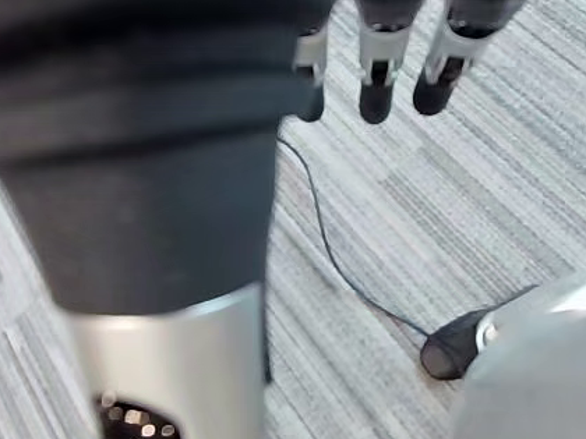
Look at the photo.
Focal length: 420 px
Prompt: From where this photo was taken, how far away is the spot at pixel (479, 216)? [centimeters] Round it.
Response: 57 cm from the camera.

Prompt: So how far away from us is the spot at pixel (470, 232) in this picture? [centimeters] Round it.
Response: About 57 cm.

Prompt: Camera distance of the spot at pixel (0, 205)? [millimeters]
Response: Around 912 mm.

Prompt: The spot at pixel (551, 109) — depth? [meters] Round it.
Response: Somewhere near 0.56 m.

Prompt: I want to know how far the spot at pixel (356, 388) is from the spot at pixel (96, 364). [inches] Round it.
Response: 23 in or so.

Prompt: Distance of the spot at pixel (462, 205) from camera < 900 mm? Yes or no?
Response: yes

